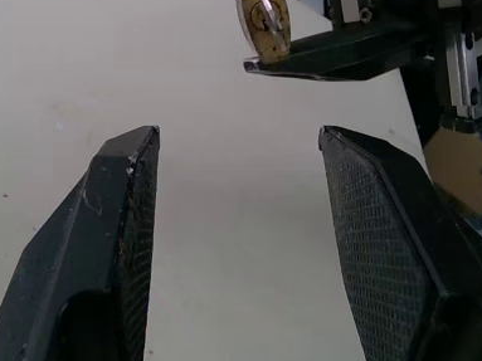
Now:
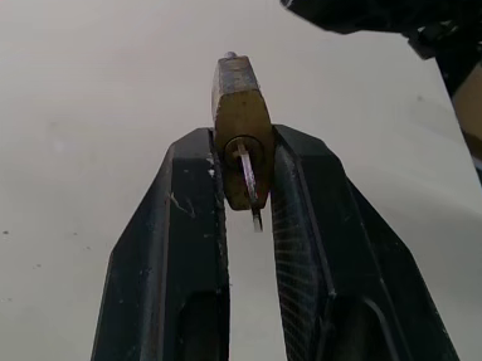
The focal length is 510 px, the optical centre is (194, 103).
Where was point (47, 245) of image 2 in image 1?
[43, 211]
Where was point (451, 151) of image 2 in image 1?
hidden
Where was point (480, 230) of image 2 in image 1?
hidden
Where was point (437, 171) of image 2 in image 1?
hidden
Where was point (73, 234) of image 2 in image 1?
hidden
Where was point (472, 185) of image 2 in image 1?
hidden
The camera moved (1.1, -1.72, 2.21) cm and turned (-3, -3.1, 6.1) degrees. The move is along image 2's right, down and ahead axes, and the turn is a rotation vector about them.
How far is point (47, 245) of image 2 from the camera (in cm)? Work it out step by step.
Match in image 1: (43, 211)
Lens distortion: small
Without the rotation = (43, 211) rotated by (3, 3.1, -6.1) degrees = (84, 196)
Shift in y = 196 − 245 = -49 px
Pixels from centre = 196 − 103 = 93 px
Depth = (focal length × move down − pixels from centre × move ahead) / shift = (510 × (-1.72) − 93 × 2.21) / (-49) = (-877.2 − 205.53) / (-49) = -1082.73 / (-49) = 22.1 cm
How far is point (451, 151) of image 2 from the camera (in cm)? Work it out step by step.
Match in image 1: hidden, so can't triangulate
Estimated depth ≈ 40.6 cm
